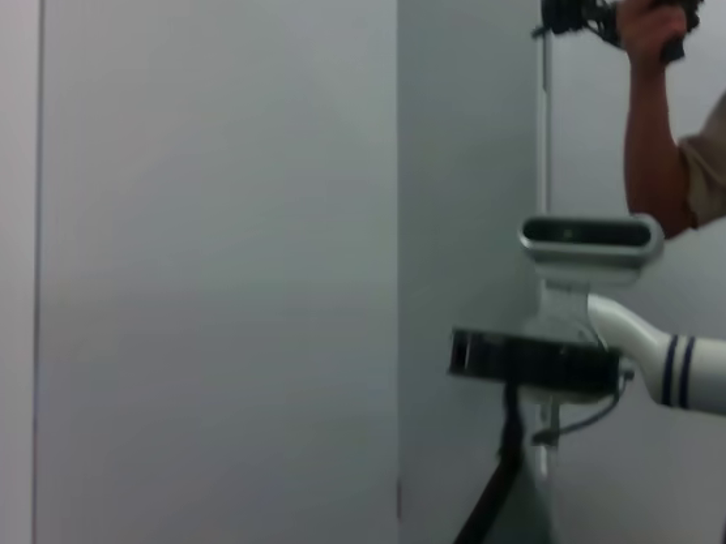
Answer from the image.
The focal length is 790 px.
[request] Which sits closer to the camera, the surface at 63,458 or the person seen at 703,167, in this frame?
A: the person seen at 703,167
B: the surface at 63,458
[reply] B
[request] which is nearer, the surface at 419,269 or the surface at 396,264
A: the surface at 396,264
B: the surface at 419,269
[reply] A
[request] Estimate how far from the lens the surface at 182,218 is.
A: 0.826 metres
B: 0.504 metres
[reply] A
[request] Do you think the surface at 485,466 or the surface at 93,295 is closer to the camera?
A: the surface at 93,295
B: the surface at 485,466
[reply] A
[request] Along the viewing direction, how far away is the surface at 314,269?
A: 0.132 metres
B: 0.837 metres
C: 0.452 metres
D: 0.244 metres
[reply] B
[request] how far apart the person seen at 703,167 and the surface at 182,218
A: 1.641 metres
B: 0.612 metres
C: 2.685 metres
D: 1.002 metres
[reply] B
